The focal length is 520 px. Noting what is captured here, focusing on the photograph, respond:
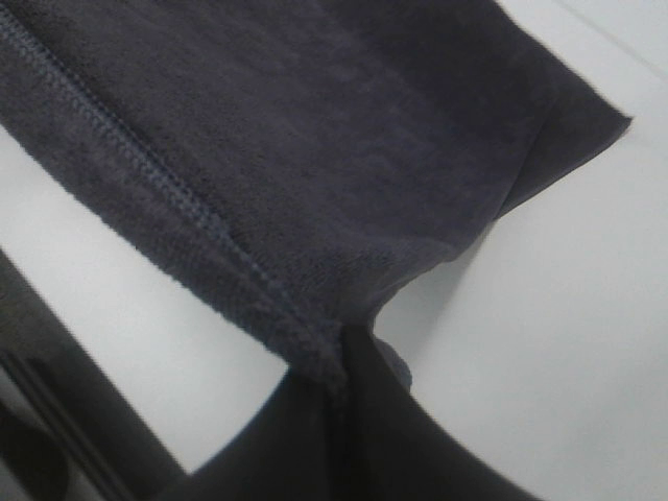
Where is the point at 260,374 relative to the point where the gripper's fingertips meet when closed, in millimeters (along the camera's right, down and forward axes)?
(-52, 69, 249)

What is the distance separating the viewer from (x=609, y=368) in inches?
15.86

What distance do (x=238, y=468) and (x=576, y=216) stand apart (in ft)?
1.454

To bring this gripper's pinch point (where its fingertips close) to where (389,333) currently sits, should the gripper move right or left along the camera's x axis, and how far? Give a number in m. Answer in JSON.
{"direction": "right", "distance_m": 0.042}

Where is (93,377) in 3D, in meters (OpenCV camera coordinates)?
(-0.163, 0.098, 0.356)

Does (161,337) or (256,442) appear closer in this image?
(256,442)

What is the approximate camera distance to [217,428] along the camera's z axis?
0.354 meters

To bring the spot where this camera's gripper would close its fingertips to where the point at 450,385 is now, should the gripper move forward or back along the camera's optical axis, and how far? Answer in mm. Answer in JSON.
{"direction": "forward", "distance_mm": 263}

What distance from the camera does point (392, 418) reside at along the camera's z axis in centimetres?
8.1

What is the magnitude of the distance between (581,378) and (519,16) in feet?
1.164

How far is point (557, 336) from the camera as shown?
16.04 inches

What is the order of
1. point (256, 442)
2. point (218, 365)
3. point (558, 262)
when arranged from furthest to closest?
point (558, 262) > point (218, 365) > point (256, 442)

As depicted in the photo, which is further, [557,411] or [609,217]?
[609,217]

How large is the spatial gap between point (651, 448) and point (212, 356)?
32.6 cm

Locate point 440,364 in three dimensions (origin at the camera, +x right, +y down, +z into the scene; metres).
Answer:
(0.079, 0.098, 0.388)

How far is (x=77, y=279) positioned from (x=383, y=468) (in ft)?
1.193

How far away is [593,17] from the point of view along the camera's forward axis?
543 mm

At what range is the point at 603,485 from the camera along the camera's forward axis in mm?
371

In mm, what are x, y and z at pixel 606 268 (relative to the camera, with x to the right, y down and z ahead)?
(225, 30, 434)

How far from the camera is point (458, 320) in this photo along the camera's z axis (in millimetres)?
402

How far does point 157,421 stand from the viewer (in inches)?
13.85

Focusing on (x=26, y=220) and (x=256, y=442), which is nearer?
(x=256, y=442)

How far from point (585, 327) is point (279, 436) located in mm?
397

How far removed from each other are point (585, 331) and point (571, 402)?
0.186 ft

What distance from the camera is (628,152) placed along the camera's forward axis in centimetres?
48.2

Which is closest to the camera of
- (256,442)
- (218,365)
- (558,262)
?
(256,442)

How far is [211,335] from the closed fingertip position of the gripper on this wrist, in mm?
273
